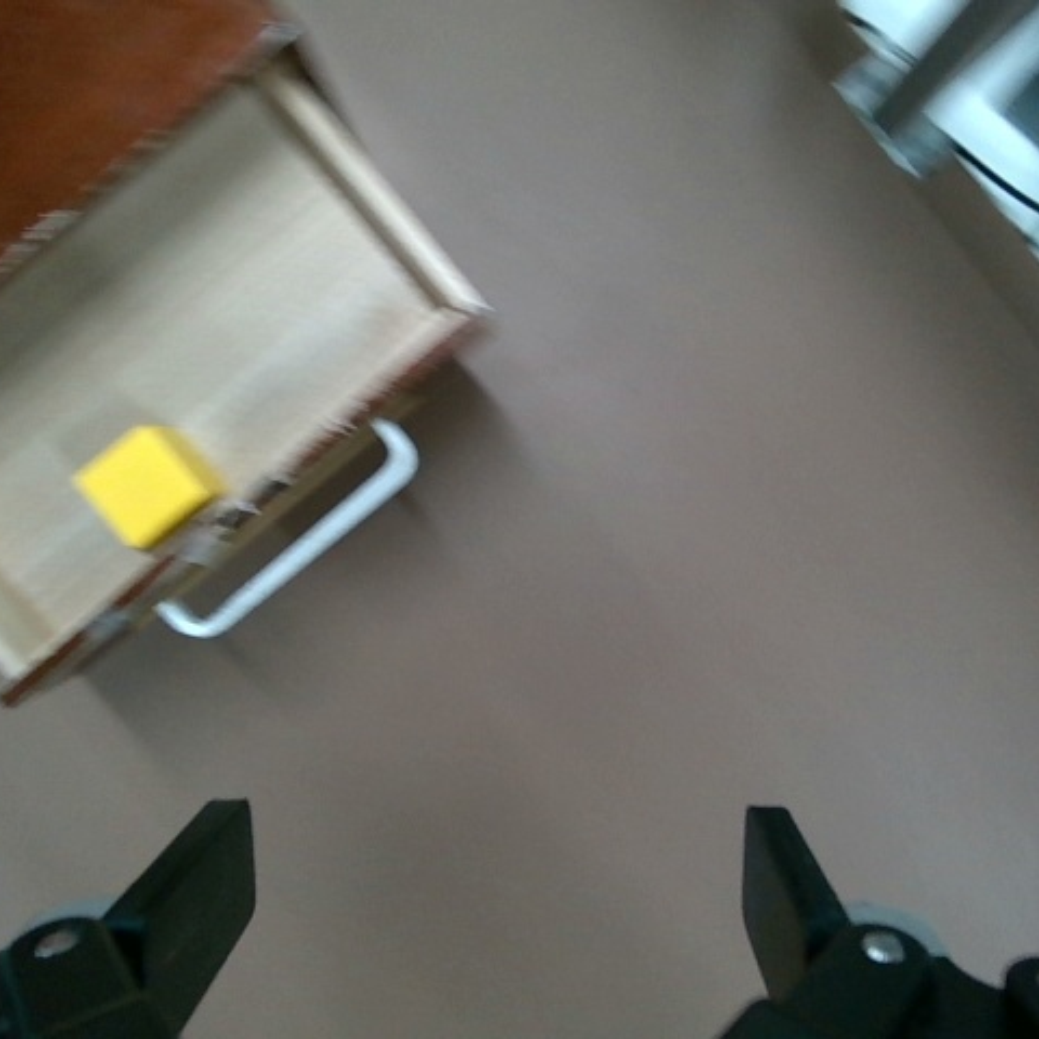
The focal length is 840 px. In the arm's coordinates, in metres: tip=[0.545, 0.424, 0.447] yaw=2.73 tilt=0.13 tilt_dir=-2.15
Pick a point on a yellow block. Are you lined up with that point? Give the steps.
Yellow block: at (150, 481)
Where the gripper would land: (528, 614)
Gap right in the image ≈ -0.197 m
Gap up in the image ≈ 0.089 m
Image right, in the arm's axes = (cos(yaw), sin(yaw)) = (cos(2.73), sin(2.73)) = (-0.916, 0.400)
Image up, in the arm's axes = (-sin(yaw), cos(yaw)) = (-0.400, -0.916)
Move = gap right · image right + gap up · image up = -0.197 · (-0.916, 0.400) + 0.089 · (-0.400, -0.916) = (0.145, -0.160) m
Goal = tip + move = (0.545, 0.424) + (0.145, -0.160) = (0.690, 0.264) m
Distance to move = √(0.145² + (-0.160)²) = 0.216 m
Lined up (within 0.02 m)? 0.216 ≥ 0.02, so no
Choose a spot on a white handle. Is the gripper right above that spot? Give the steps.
White handle: at (379, 488)
Where the gripper would land: (528, 614)
Gap right in the image ≈ -0.081 m
Gap up in the image ≈ 0.086 m
Image right, in the arm's axes = (cos(yaw), sin(yaw)) = (cos(2.73), sin(2.73)) = (-0.916, 0.400)
Image up, in the arm's axes = (-sin(yaw), cos(yaw)) = (-0.400, -0.916)
Move = gap right · image right + gap up · image up = -0.081 · (-0.916, 0.400) + 0.086 · (-0.400, -0.916) = (0.040, -0.111) m
Goal = tip + move = (0.545, 0.424) + (0.040, -0.111) = (0.585, 0.313) m
Distance to move = √(0.040² + (-0.111)²) = 0.118 m
Lined up (within 0.02 m)? 0.118 ≥ 0.02, so no
